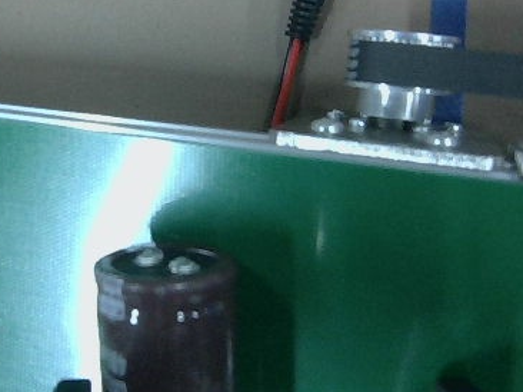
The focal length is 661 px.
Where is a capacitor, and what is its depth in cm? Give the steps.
Location: (166, 371)
Opposite edges: (100, 369), (232, 368)
Size in pixels = √((232 − 100)² + (369 − 368)²) = 132 px
True size ≈ 2.8 cm
Depth = focal length × true size ÷ size in pixels = 661 × 2.8 ÷ 132 = 14.0 cm
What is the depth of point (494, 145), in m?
0.143
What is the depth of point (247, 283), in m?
0.154
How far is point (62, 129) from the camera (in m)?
0.163
